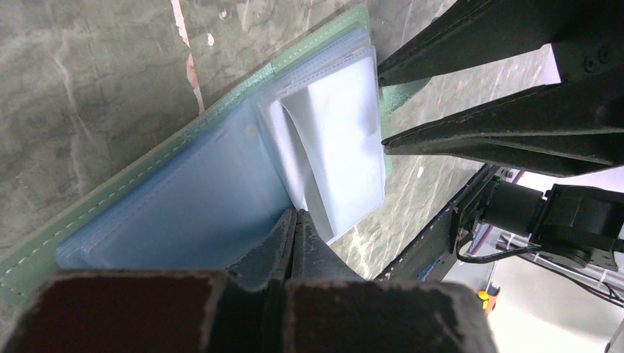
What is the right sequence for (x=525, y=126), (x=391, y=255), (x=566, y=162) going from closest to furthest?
(x=525, y=126) → (x=566, y=162) → (x=391, y=255)

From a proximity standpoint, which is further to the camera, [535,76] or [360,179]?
[535,76]

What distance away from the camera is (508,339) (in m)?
1.059

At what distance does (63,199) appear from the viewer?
0.085 metres

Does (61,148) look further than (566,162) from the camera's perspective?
No

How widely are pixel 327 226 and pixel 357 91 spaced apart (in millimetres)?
69

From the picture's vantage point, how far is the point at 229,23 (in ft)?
0.339

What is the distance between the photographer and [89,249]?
9.1cm

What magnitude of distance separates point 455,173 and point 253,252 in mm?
292

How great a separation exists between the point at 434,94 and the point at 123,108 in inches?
8.22

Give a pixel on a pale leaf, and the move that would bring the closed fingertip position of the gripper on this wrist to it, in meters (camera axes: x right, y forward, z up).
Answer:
(342, 132), offset (0.021, -0.001, 0.039)

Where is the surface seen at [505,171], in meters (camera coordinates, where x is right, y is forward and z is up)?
(0.290, 0.469, 0.010)

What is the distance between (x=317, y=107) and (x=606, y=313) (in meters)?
1.098

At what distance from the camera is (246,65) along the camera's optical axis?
0.369 ft

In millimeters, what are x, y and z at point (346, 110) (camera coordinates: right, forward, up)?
(16, 146, 31)

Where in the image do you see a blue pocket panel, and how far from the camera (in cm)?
(184, 198), 10.7 cm

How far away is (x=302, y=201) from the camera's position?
0.145 meters

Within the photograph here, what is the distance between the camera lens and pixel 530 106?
0.096 meters

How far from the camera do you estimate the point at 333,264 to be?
0.272ft
